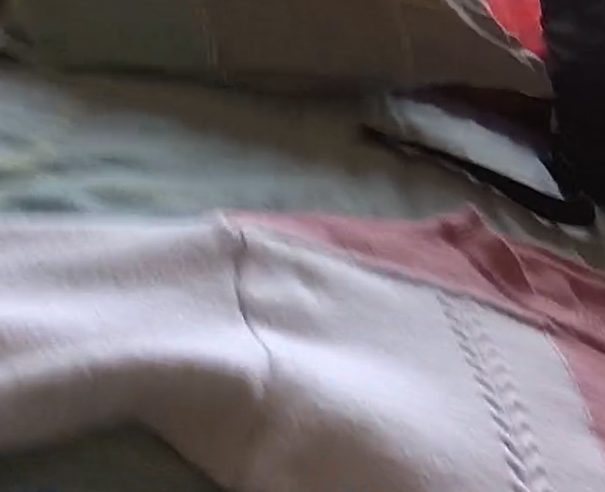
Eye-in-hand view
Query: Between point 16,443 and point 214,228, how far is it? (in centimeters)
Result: 13.7 centimeters
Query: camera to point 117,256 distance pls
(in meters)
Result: 0.246 meters
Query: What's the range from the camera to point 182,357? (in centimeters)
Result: 18.3 centimeters
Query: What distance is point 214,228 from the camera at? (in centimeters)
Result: 27.5 centimeters
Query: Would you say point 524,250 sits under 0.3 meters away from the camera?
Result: No
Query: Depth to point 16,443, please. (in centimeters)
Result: 16.0 centimeters
